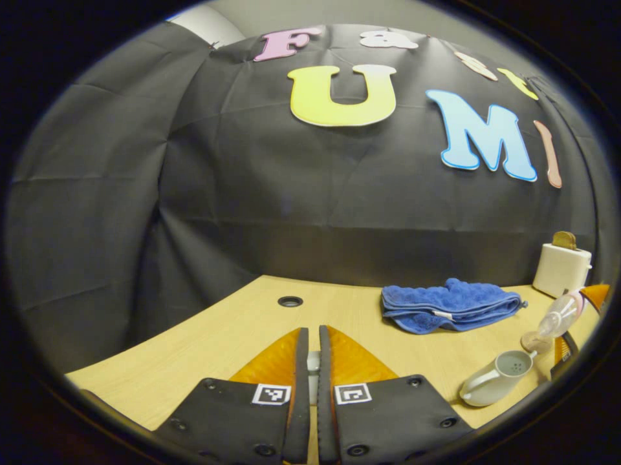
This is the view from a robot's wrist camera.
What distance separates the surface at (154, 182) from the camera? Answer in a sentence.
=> I'd say 54.5 centimeters.
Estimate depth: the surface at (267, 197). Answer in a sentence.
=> It's 56.0 centimeters away.
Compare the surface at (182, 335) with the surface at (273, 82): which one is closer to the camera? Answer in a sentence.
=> It's the surface at (182, 335).
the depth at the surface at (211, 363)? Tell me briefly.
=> Around 19.8 centimeters.
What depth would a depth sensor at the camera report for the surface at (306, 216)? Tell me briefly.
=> Roughly 55.3 centimeters from the viewpoint.
